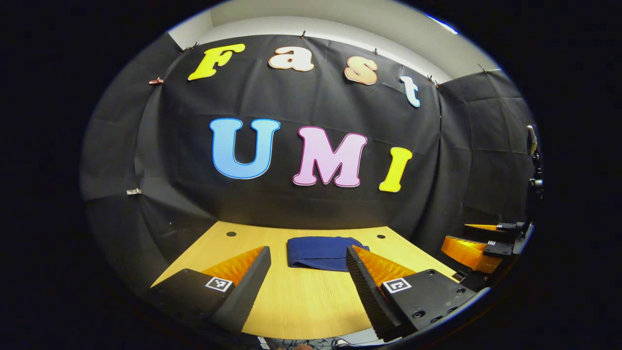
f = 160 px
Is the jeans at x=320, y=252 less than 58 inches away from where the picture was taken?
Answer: yep
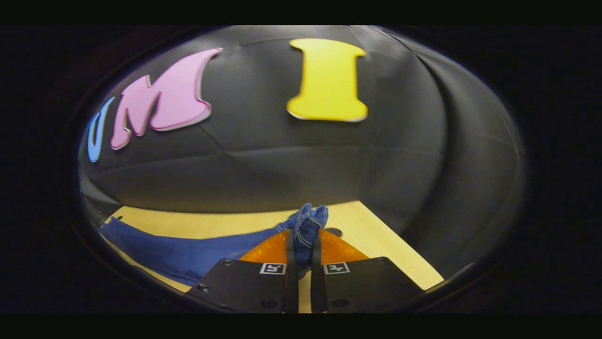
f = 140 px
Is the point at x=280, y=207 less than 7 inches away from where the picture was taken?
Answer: nope
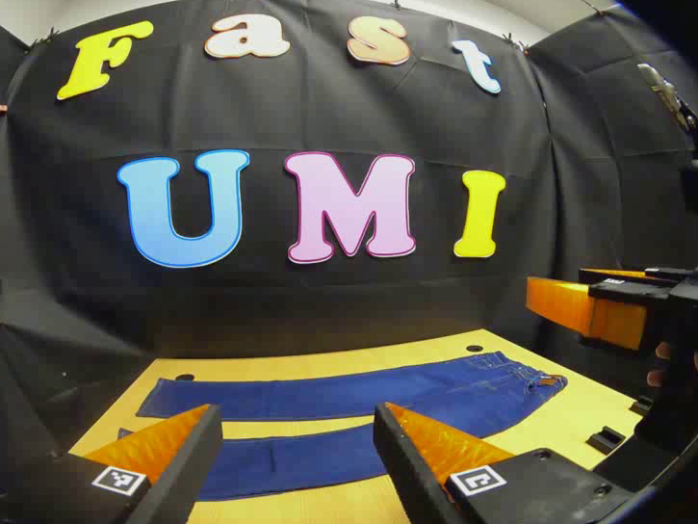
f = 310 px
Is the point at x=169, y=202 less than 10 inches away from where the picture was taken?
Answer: nope
